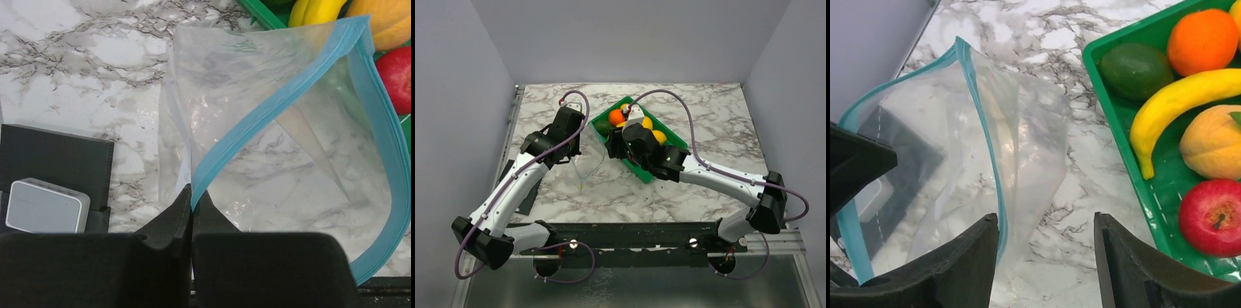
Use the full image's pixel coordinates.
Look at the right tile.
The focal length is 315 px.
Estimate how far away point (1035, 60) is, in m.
0.475
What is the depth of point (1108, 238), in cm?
11.5
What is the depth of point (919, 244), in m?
0.450
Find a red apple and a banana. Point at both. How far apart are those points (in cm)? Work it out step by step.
Red apple: pixel (1223, 218), depth ≈ 28.4 cm
Banana: pixel (1185, 98), depth ≈ 32.1 cm
Difference across the image ≈ 12.1 cm
Depth difference = 32.1 − 28.4 = 3.7 cm
Straight-line distance = √(difference across the image² + depth difference²) = √(12.1² + 3.7²) = 12.7 cm
